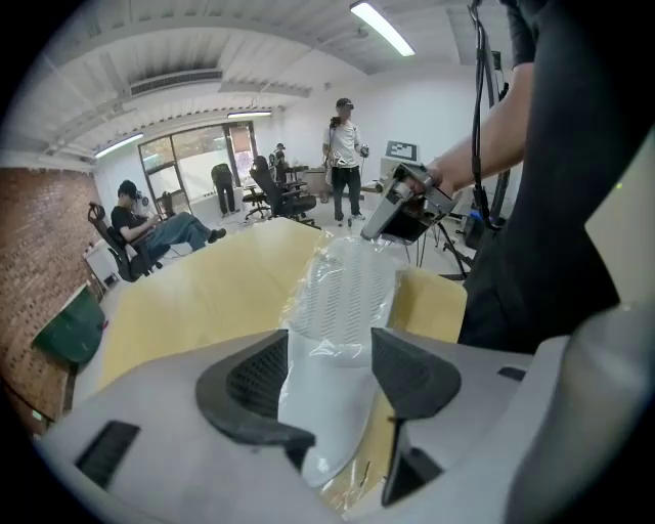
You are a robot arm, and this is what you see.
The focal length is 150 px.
Input: Taking depth into account, what's the distance between point [390, 203] and point [200, 183] in centimeters? Format: JSON
Output: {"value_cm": 550}
Input: Taking depth into account, what's the distance between point [443, 136] and point [218, 199] in centimeters? Format: JSON
Output: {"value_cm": 506}
Input: Taking depth into account, what's the distance between point [307, 268] and point [262, 142] in centimeters? Format: JSON
Output: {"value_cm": 597}
Input: Which is closer to where the photo was taken from, point [218, 199] or point [262, 142]? Format: JSON
Output: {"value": "point [218, 199]"}
Input: What's the difference between how far point [200, 183] is and how far point [307, 268] is from the camera in centimeters? Format: JSON
Output: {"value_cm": 323}
